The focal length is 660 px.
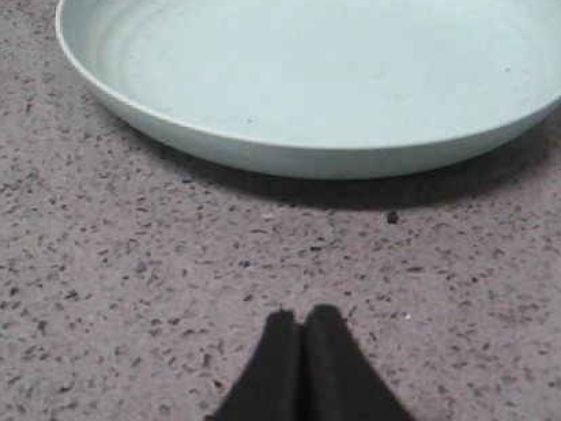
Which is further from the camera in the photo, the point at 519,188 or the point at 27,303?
the point at 519,188

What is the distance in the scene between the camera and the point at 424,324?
0.171 metres

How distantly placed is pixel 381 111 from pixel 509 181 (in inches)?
2.11

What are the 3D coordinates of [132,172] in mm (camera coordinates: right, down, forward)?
(-48, -12, 218)

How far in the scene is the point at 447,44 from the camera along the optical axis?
0.282m

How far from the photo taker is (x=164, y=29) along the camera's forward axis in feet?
0.944

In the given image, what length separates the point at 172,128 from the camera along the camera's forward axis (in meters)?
0.196

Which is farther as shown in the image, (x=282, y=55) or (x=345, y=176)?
(x=282, y=55)

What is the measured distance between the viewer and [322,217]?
0.663 ft

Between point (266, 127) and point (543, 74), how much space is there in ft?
0.359

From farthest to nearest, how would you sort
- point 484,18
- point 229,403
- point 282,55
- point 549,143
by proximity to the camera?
point 484,18 → point 282,55 → point 549,143 → point 229,403

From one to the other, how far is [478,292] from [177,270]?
82 mm

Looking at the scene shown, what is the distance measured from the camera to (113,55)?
0.264m

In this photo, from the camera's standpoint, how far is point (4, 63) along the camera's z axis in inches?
10.63

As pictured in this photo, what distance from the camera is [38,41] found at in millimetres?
285

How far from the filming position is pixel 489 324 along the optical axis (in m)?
0.171

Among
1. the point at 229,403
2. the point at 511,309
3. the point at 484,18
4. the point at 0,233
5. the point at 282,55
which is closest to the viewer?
the point at 229,403

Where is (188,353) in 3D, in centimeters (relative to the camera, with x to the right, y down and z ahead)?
(-2.2, 3.4, 16.4)

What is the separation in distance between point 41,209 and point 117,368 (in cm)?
6.6

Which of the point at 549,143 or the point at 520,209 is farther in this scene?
the point at 549,143

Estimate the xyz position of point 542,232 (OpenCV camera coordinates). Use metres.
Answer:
(0.079, 0.007, 0.198)

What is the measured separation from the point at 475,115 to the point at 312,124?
2.38 inches

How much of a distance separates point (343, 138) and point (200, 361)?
0.327 feet
